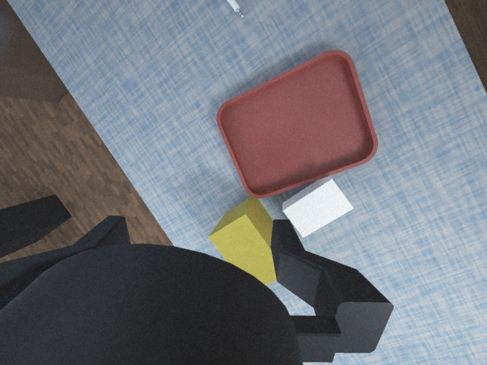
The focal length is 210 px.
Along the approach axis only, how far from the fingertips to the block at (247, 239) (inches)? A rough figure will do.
5
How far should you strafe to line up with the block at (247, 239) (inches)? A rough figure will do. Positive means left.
-1
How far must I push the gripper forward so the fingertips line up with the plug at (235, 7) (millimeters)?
272
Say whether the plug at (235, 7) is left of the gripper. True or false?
False
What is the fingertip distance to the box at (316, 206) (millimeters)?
233
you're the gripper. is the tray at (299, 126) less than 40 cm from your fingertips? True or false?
True
